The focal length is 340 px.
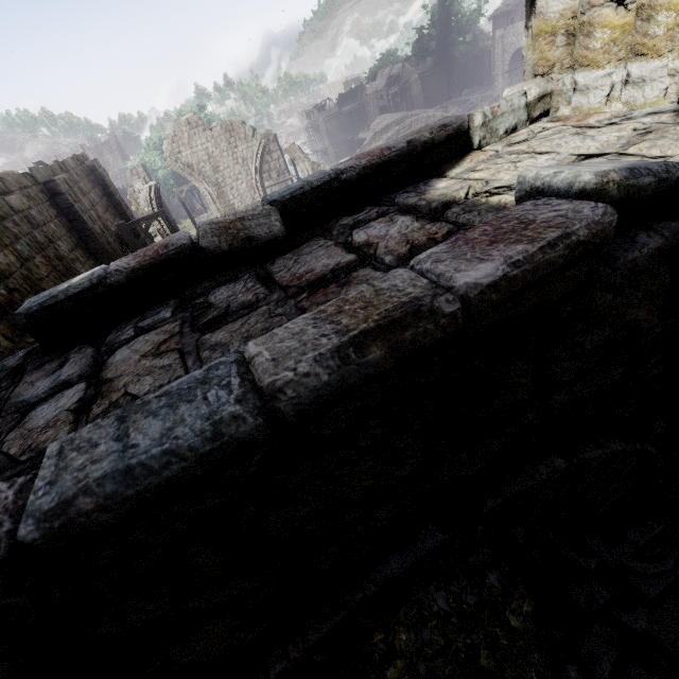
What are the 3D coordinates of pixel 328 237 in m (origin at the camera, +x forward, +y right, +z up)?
(2.20, -0.07, 0.66)

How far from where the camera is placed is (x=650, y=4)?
6.79 feet

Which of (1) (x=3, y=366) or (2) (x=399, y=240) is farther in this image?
(1) (x=3, y=366)

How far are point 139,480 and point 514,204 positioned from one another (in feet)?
6.48

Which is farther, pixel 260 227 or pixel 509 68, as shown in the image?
pixel 509 68

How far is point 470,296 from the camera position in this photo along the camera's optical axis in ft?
2.92

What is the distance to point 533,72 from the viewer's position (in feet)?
9.29

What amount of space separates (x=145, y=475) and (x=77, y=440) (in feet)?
0.88

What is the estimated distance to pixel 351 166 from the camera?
2.40m

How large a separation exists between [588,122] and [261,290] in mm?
2617

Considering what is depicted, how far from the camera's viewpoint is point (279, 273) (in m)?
1.98

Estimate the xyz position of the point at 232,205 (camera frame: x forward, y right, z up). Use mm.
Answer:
(20500, -6438, 8104)

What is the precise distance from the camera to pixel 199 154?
1869 centimetres

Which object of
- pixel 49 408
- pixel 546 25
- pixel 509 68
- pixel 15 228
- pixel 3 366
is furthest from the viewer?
pixel 509 68

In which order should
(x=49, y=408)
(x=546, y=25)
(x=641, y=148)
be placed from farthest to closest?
(x=546, y=25)
(x=641, y=148)
(x=49, y=408)

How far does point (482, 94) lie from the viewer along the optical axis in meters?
44.6

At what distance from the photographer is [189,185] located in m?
26.7

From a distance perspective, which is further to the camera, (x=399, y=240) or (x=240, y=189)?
(x=240, y=189)

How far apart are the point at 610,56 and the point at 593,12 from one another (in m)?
0.31

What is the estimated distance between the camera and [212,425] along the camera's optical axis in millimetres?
763

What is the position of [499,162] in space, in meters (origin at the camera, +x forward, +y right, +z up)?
(2.33, 1.10, 1.21)

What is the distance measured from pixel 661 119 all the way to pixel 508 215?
1.95m

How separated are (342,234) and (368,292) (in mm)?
1274
